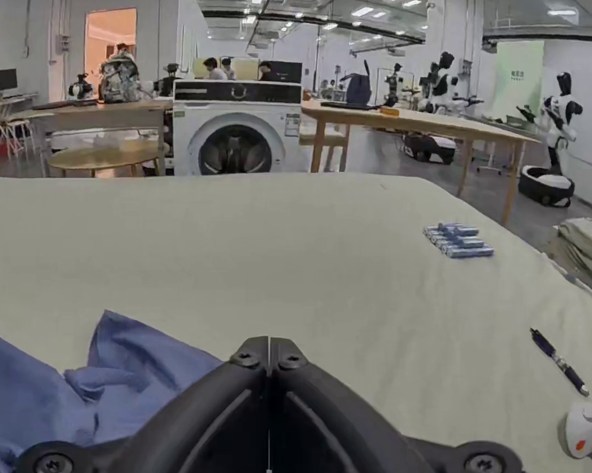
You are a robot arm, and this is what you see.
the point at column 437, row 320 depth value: 1.3 feet
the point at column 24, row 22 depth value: 10.5 feet
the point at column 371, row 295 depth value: 1.5 feet
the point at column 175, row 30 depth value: 15.6 feet
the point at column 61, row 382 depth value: 0.8 feet
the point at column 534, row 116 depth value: 9.3 feet
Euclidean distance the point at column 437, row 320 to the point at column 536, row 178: 12.1 feet
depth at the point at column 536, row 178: 9.5 feet
